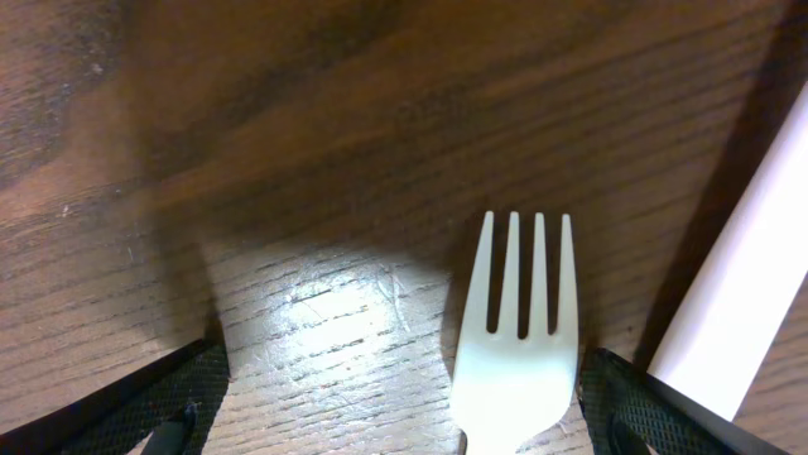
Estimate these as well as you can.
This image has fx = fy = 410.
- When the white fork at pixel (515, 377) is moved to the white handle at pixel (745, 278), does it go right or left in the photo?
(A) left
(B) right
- B
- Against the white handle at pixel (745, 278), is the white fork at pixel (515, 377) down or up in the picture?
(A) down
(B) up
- A
